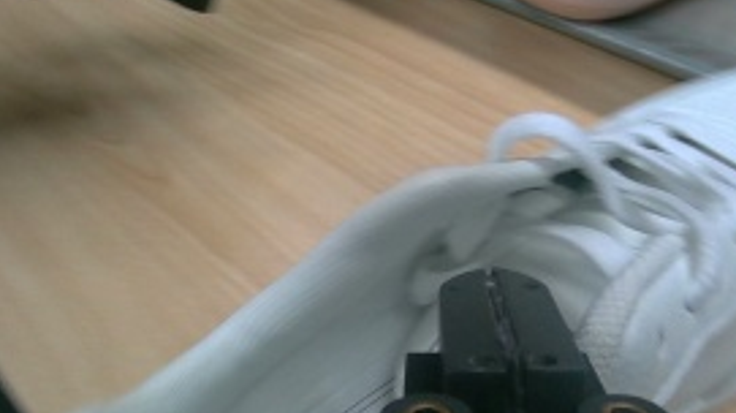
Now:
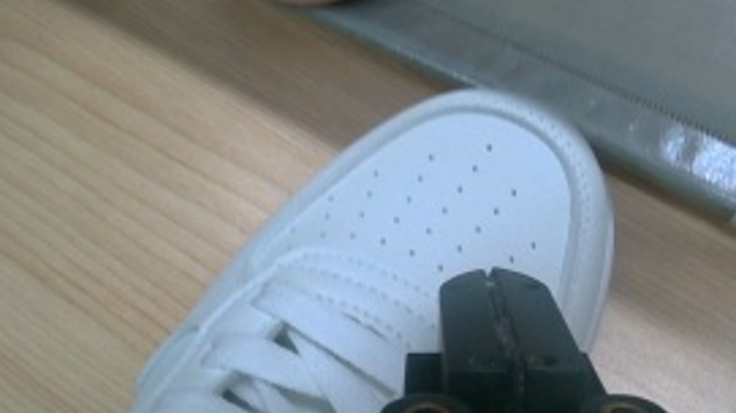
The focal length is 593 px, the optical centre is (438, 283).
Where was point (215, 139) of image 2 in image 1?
[499, 103]
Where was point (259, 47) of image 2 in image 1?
[530, 50]
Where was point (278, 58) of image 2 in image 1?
[546, 57]
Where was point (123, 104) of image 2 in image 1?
[422, 77]
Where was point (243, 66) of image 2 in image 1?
[518, 60]
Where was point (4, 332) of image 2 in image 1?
[328, 212]
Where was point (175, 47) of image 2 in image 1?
[462, 45]
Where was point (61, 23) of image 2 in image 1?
[372, 26]
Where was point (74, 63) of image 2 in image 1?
[383, 50]
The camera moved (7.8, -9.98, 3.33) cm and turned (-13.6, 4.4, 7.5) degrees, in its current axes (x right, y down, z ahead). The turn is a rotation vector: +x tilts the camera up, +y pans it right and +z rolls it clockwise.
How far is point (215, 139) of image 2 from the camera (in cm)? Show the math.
In image 1: (499, 103)
Lens distortion: small
Without the rotation = (499, 103) rotated by (13.6, -4.4, -7.5) degrees = (421, -69)
Disparity in y = -69 - 139 = -208 px
Pixels from centre = -69 - 283 = -352 px
Depth = (focal length · move down - pixels from centre · move ahead) / disparity = (593 · (-9.98) - (-352) · 3.33) / (-208) = (-5918.14 - (-1172.16)) / (-208) = -4745.98 / (-208) = 22.8 cm
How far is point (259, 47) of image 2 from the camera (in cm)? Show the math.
In image 1: (530, 50)
Lens distortion: small
Without the rotation = (530, 50) rotated by (13.6, -4.4, -7.5) degrees = (448, -139)
Disparity in x = 448 - 259 = 189 px
Pixels from centre = 448 - 438 = 10 px
Depth = (focal length · move right - pixels from centre · move ahead) / disparity = (593 · 7.8 - 10 · 3.33) / 189 = (4625.4 - 33.3) / 189 = 4592.1 / 189 = 24.3 cm
